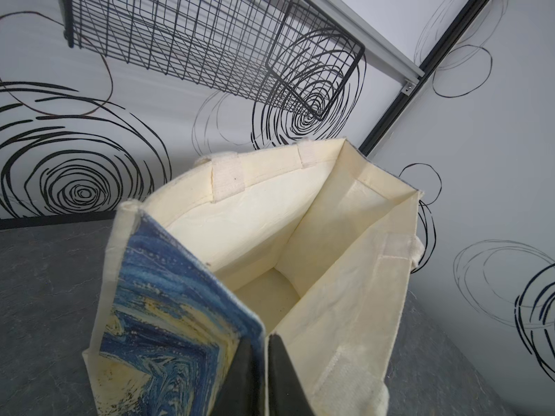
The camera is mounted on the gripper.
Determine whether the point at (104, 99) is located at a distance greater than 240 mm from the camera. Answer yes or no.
yes
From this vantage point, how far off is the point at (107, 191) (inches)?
Estimated at 16.2 in.
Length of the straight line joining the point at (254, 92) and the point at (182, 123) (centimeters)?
Somewhere around 15.0 cm.
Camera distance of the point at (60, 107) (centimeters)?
Depth: 30.0 cm.
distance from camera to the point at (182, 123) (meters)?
0.417 m.
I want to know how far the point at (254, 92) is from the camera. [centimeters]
45.3 cm.
